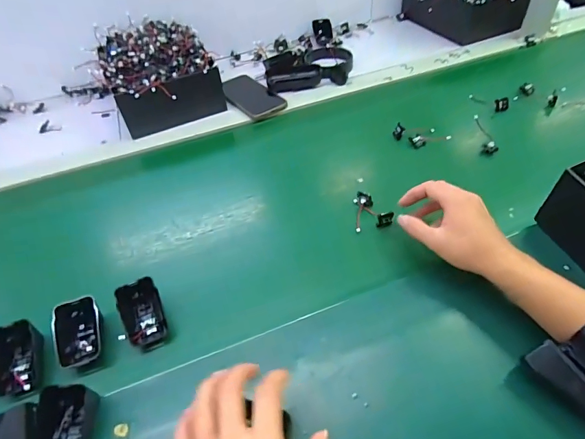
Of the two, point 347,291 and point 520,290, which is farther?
point 347,291

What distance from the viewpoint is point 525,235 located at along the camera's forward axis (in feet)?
1.643

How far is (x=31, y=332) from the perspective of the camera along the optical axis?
40.2 cm

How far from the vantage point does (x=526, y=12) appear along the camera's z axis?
82.9cm

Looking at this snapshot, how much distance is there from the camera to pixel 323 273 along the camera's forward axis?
49.2cm

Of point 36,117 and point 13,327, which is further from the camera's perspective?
point 36,117

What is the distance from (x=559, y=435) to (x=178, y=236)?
463mm

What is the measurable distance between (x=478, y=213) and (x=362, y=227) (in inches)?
5.82

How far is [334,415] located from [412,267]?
0.642 ft

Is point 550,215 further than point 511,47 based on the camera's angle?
No

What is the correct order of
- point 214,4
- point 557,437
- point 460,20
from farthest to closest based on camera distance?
point 214,4
point 460,20
point 557,437

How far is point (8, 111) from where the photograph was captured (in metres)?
0.774

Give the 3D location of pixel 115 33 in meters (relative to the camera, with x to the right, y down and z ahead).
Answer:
(-0.343, -0.361, 0.743)

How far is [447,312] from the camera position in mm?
426

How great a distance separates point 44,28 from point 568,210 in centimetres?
158.1

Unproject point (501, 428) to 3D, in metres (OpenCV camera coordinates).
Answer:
(0.192, 0.192, 0.351)

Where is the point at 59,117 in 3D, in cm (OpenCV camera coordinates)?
(-45.8, -20.1, 75.4)

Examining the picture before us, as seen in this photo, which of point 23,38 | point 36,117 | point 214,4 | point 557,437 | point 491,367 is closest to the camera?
point 557,437

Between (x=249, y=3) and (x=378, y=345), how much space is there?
1416 millimetres

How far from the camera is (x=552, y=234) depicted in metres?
0.462

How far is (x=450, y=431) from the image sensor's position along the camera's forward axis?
35.4cm

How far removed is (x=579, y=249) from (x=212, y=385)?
419mm

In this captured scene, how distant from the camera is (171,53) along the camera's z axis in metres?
0.690
